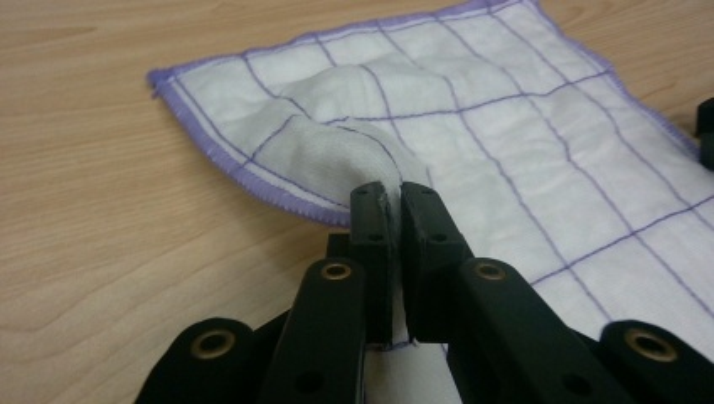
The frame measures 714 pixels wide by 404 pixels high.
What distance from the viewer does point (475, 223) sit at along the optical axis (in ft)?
0.546

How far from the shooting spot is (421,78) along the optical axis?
215 mm

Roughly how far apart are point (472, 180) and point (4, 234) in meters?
0.194

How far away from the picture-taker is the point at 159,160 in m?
0.161

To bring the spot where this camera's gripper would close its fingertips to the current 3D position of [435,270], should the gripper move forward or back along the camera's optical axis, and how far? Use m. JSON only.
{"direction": "back", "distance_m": 0.037}

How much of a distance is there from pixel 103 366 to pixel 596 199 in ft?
0.723

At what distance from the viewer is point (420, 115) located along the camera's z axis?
199mm

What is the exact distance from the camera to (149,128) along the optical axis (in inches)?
6.67

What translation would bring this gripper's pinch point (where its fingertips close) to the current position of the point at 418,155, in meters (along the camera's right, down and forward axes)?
(0.021, -0.031, 0.069)

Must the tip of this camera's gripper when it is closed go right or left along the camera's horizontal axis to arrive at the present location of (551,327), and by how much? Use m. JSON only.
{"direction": "right", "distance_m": 0.021}

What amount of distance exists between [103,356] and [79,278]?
3.1 cm

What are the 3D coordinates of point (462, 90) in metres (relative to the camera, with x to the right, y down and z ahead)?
(0.062, -0.066, 0.215)

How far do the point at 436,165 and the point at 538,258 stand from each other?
0.205ft

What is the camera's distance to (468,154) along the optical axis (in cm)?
18.9

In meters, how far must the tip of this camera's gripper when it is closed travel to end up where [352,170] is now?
0.021

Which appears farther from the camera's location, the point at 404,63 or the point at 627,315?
the point at 404,63

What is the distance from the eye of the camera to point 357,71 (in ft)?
0.662

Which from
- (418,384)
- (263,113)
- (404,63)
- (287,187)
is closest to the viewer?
(418,384)

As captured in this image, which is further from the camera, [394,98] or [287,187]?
[394,98]

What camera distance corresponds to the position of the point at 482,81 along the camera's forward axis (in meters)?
0.221

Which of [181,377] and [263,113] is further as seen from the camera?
[263,113]

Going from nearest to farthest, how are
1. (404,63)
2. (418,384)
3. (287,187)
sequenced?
(418,384) → (287,187) → (404,63)

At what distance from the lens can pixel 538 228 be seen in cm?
17.0

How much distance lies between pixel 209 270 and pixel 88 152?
3.16 inches

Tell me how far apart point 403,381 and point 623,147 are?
0.188 m

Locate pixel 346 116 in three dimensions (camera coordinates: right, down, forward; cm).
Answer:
(-0.6, -4.3, 18.5)

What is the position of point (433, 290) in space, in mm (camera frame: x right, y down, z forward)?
(16, 19, 78)
